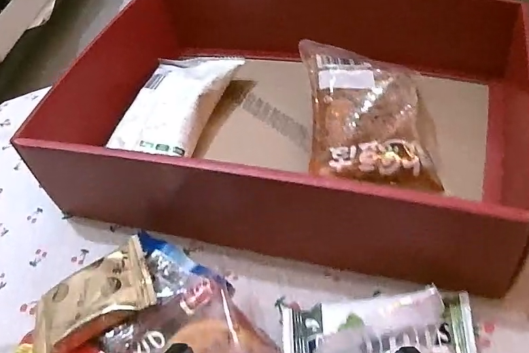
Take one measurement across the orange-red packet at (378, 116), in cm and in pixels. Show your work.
Actual size ≈ 6.9 cm
Edges: (312, 121), (425, 113)
Apparent size = √((425 − 312)² + (121 − 113)²) = 113 px
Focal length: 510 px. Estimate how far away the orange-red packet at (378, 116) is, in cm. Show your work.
Distance = focal length × actual size ÷ apparent size = 510 × 6.9 ÷ 113 = 31.1 cm
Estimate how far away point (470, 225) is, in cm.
20.2
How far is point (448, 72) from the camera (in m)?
0.340
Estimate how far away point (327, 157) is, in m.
0.275
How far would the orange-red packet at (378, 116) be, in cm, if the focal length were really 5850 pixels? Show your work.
Distance = focal length × actual size ÷ apparent size = 5850 × 6.9 ÷ 113 = 357.2 cm
